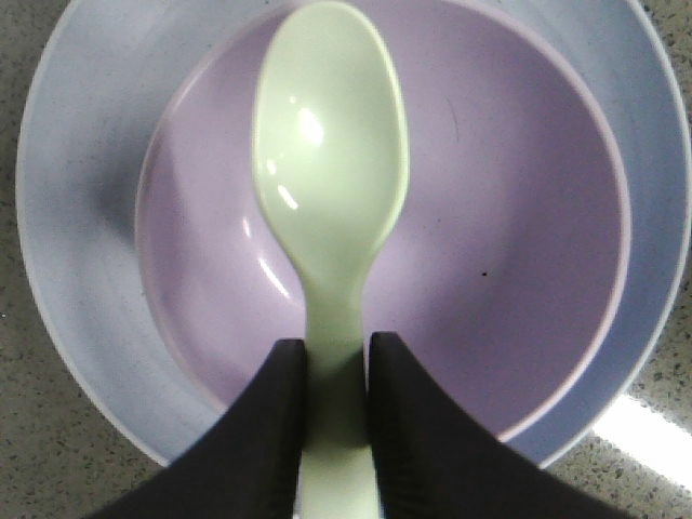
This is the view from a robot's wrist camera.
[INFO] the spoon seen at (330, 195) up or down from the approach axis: up
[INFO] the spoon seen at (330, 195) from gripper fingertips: 41mm
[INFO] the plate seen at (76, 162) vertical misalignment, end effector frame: 26mm up
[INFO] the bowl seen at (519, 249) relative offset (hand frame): 60mm to the right / 6mm up / 56mm forward
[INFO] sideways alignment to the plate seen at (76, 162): 90mm to the left
